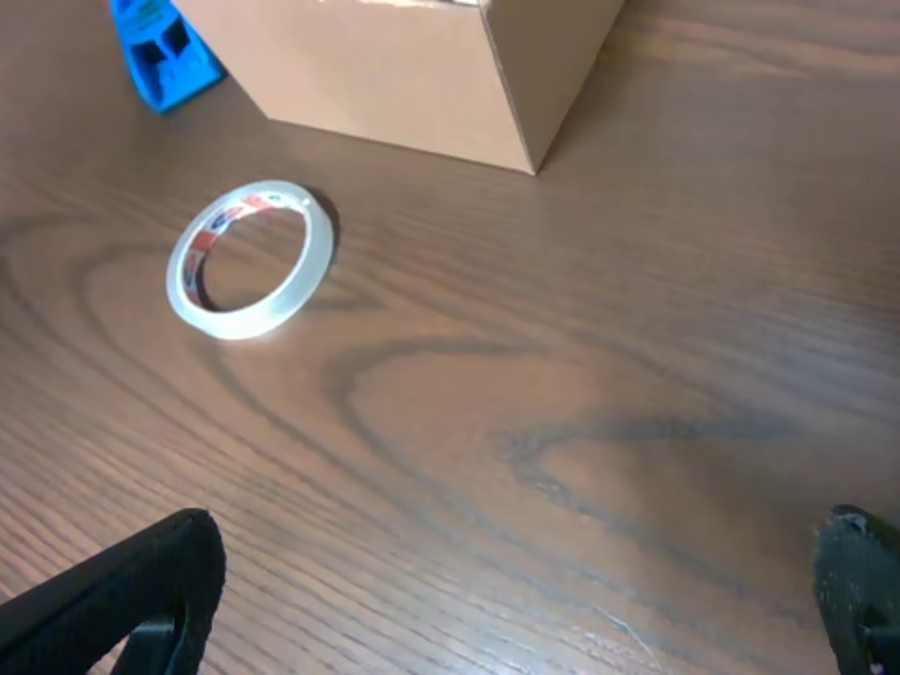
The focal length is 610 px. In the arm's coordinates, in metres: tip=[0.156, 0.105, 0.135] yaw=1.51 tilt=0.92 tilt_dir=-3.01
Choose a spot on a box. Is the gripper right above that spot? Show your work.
Box: pixel (426, 75)
Going straight down, the gripper lands at: (611, 606)
Offset right in the picture ≈ -0.064 m
Offset up in the picture ≈ 0.222 m
Picture right, in the arm's axes = (cos(yaw), sin(yaw)) = (cos(1.51), sin(1.51)) = (0.061, 0.998)
Picture up, in the arm's axes = (-sin(yaw), cos(yaw)) = (-0.998, 0.061)
Move = offset right * picture right + offset up * picture up = -0.064 * (0.061, 0.998) + 0.222 * (-0.998, 0.061) = (-0.225, -0.050) m
New position = tip + move = (0.156, 0.105) + (-0.225, -0.050) = (-0.069, 0.055) m
Length of the move = sqrt((-0.225)^2 + (-0.050)^2) = 0.230 m
Lined up (within 0.02 m)? 0.230 >= 0.02, so no
